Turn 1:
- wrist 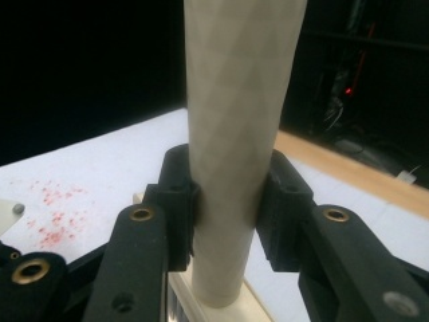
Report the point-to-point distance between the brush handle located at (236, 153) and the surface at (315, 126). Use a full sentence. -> The actual distance between the brush handle located at (236, 153) and the surface at (315, 126) is close to 186.2 cm.
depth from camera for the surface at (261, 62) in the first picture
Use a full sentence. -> As far as I can tell, the surface at (261, 62) in the first picture is 6.2 cm from the camera.
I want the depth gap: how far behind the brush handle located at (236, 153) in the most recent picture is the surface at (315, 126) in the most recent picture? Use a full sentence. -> Relative to the camera, the surface at (315, 126) in the most recent picture is deeper than the brush handle located at (236, 153) in the most recent picture by 174.7 cm.
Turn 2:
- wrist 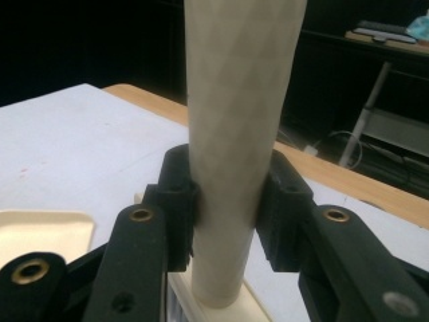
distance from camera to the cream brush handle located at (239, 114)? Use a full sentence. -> Seen from the camera, the cream brush handle located at (239, 114) lies at a depth of 6.9 cm.
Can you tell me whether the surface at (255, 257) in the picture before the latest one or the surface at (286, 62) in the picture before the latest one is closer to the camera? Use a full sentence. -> Comparing the surface at (255, 257) in the picture before the latest one with the surface at (286, 62) in the picture before the latest one, the nearer to the camera is the surface at (286, 62) in the picture before the latest one.
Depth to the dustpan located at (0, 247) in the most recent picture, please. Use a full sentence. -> The camera is separated from the dustpan located at (0, 247) in the most recent picture by 24.7 cm.
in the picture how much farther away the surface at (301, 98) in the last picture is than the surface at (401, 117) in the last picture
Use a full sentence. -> The depth gap between the surface at (401, 117) in the last picture and the farther surface at (301, 98) in the last picture is 36.3 cm.
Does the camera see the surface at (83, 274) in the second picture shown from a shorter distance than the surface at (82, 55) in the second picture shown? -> Yes
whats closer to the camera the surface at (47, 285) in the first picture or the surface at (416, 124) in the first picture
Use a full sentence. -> Between the surface at (47, 285) in the first picture and the surface at (416, 124) in the first picture, the lens is nearest to the surface at (47, 285) in the first picture.
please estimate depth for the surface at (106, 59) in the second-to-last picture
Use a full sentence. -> The camera's distance to the surface at (106, 59) in the second-to-last picture comes out to 81.2 cm.
